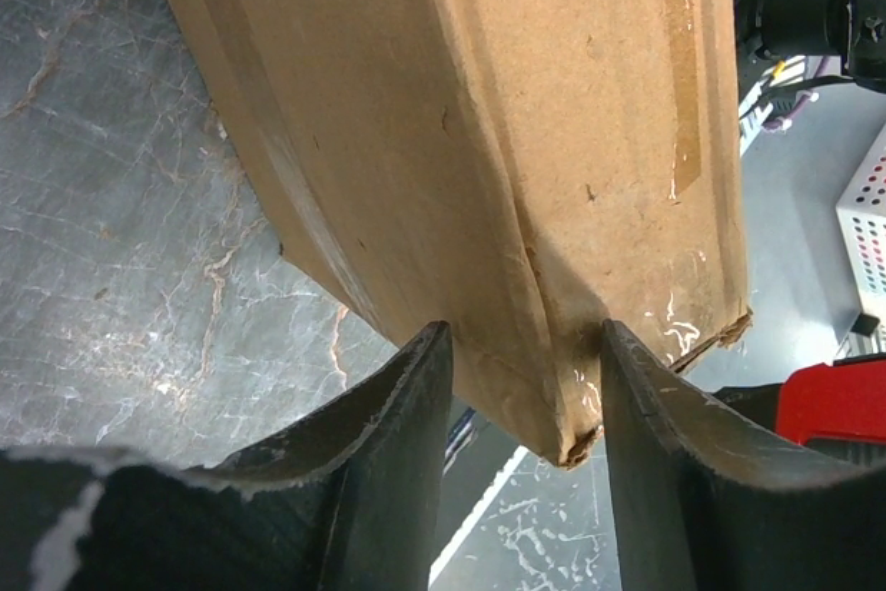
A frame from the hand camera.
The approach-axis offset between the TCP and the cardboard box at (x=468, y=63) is 0.011m.
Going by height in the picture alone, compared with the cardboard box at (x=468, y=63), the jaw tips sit lower.
